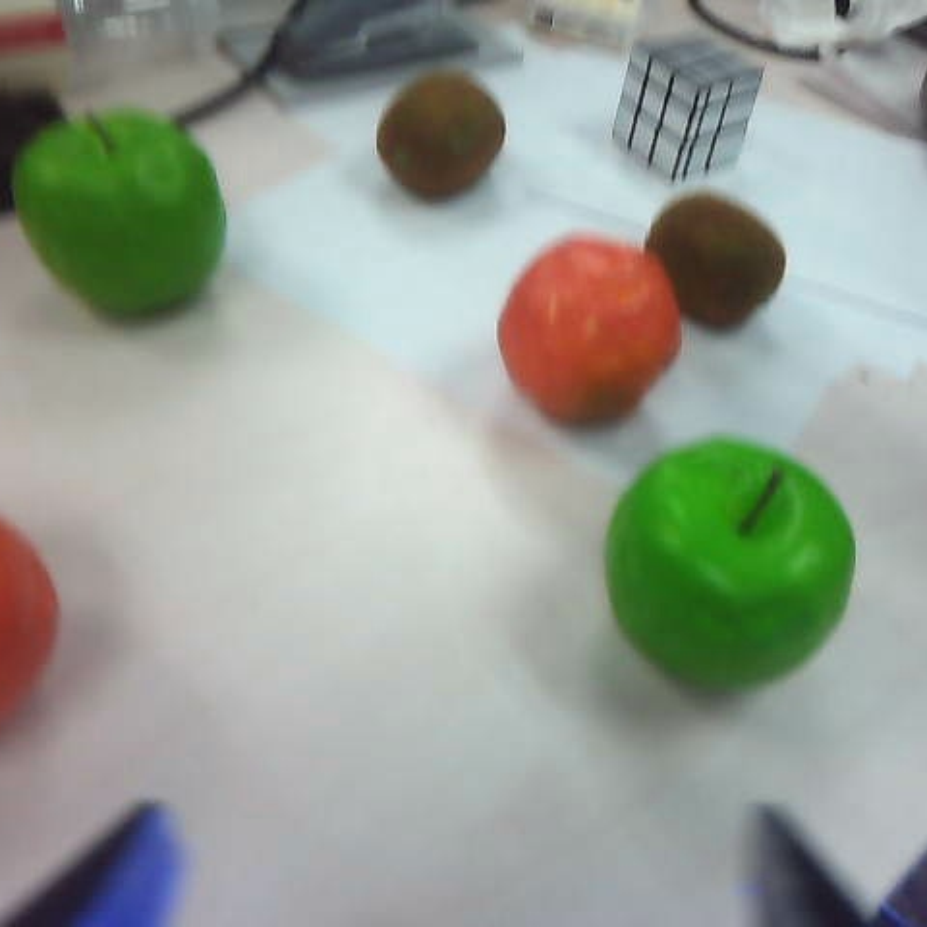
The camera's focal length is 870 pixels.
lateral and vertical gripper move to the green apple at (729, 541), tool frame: right 6.5 centimetres; down 7.2 centimetres
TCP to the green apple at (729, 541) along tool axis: 16.0 centimetres
